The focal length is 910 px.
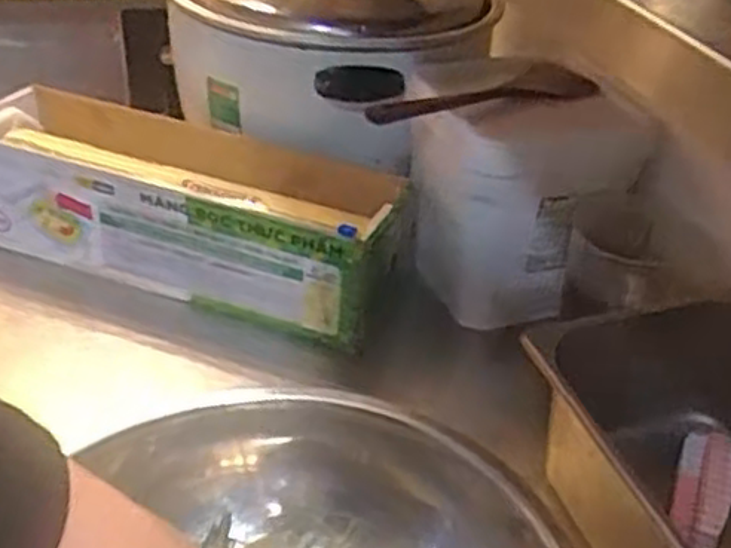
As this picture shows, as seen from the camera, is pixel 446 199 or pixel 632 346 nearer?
pixel 632 346

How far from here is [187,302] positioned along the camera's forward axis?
1051mm

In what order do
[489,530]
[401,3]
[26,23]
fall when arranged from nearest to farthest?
[489,530]
[401,3]
[26,23]

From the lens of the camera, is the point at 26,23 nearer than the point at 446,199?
No

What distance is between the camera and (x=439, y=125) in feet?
3.111

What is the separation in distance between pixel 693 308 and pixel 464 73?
16.13 inches

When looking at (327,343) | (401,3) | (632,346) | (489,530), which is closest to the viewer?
(489,530)

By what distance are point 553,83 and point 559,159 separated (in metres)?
0.095

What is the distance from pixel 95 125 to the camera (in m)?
1.139

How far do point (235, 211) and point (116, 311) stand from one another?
210 mm

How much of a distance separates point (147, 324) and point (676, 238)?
1.973 ft

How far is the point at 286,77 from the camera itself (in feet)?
3.560

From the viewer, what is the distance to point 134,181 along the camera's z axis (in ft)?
3.246

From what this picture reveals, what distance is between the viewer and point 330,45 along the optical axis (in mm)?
1046

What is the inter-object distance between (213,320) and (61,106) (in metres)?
0.341

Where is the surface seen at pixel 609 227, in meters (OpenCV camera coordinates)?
(0.280, -0.053, 1.025)

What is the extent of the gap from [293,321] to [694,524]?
0.467 metres

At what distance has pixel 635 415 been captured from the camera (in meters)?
0.919

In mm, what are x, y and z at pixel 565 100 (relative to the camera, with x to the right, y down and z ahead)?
(228, -199, 1026)

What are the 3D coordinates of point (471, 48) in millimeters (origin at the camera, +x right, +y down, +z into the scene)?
(129, -275, 1102)

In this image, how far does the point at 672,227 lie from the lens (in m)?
1.004

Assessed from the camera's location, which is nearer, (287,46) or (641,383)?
(641,383)

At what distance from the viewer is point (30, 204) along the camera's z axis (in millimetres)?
1069
